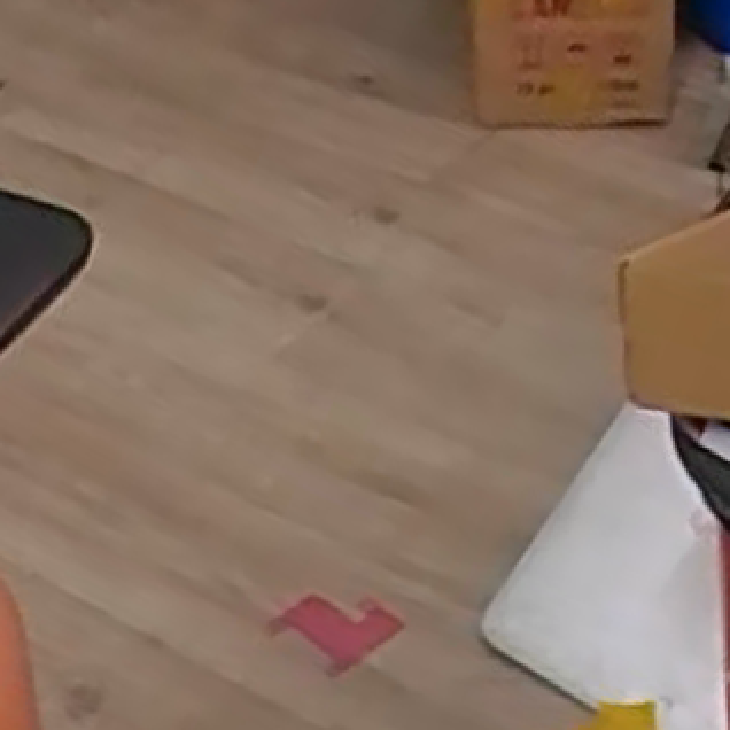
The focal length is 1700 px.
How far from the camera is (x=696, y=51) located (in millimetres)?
1808

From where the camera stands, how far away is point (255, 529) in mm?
1336

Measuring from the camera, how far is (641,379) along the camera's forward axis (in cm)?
78.0

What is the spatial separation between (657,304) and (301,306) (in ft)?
2.618

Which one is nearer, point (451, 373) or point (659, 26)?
point (451, 373)

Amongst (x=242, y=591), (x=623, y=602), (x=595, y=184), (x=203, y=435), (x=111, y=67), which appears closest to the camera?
(x=623, y=602)

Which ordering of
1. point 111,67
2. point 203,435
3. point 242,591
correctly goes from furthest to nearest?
point 111,67, point 203,435, point 242,591

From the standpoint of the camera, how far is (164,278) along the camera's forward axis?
159.3 cm

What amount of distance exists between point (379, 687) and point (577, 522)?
181 millimetres

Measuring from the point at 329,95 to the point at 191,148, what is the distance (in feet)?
0.536

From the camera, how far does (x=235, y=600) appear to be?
1282 mm

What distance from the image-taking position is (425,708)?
117.8cm

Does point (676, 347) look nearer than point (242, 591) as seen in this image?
Yes

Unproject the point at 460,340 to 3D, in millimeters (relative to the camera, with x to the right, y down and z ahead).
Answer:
(85, -21, 1513)

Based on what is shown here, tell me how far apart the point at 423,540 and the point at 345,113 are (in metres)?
0.625

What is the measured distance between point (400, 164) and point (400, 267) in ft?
0.486

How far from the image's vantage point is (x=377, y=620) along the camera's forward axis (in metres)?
1.245

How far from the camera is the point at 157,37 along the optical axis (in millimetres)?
1940

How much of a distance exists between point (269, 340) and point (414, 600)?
33.3 centimetres

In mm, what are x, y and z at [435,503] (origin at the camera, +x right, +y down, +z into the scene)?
(55, 109, 1333)

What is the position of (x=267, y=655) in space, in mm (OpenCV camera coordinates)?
(-69, 209, 1236)

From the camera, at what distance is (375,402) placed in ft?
4.632

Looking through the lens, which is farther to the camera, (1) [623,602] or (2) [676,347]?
(1) [623,602]
